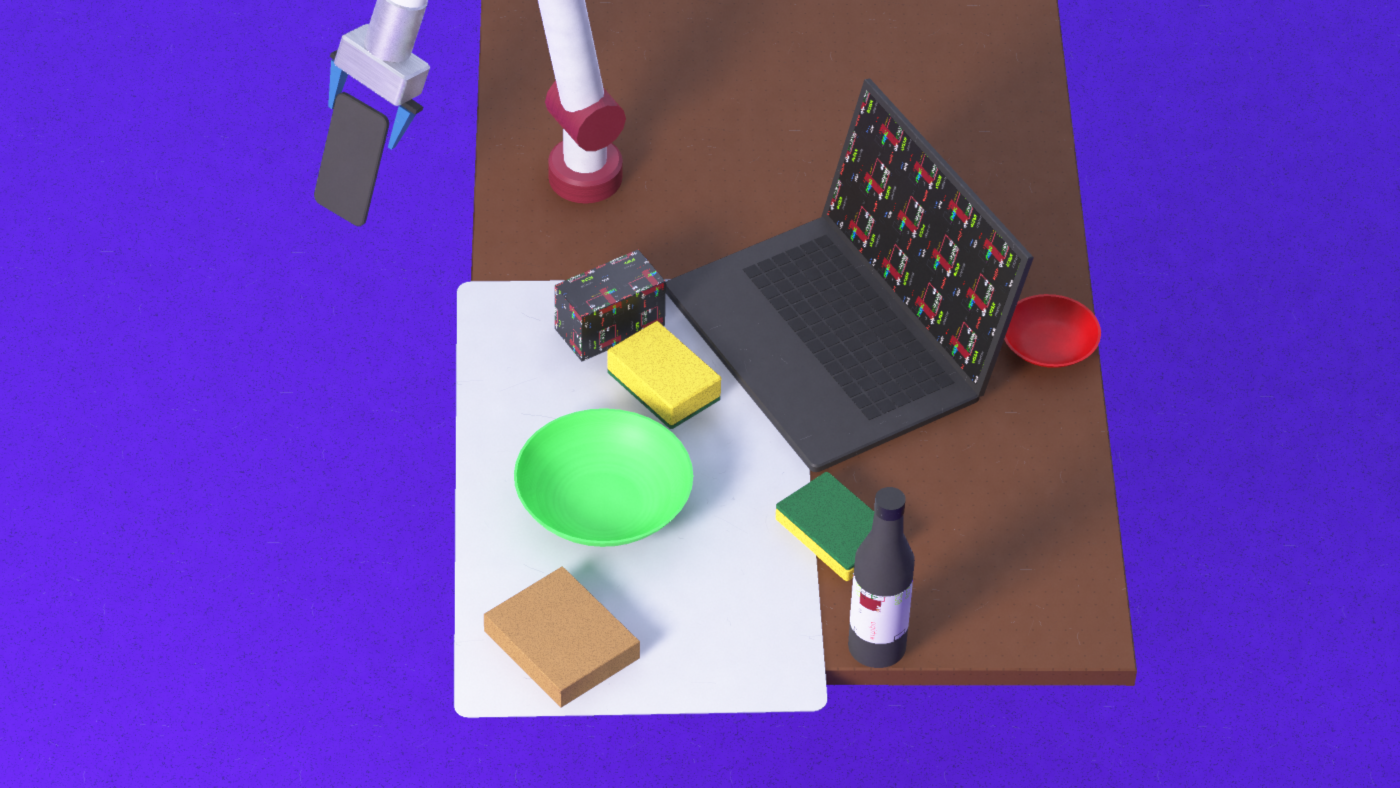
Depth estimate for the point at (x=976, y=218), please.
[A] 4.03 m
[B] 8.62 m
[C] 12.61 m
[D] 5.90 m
A

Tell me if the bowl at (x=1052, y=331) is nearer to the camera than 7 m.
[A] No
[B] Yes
B

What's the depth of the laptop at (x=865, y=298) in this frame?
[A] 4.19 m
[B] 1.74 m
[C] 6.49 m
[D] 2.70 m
A

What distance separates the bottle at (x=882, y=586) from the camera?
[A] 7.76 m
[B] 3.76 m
B

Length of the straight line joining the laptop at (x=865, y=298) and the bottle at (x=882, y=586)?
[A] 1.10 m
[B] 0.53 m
B

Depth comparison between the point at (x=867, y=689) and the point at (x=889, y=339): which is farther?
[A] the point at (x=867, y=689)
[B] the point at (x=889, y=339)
A

